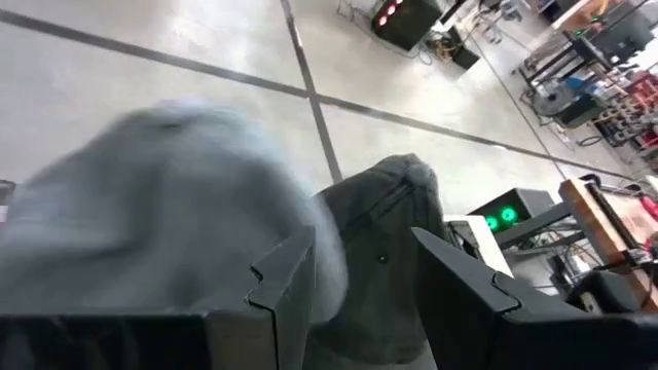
Q: How far does the TCP still need to travel forward to reach the level of the dark hat at (386, 222)? Roughly is fine. Spell it out.
A: Thirteen centimetres
Q: Side of the dark hat at (386, 222) with respect to the end effector: left or right?
A: Right
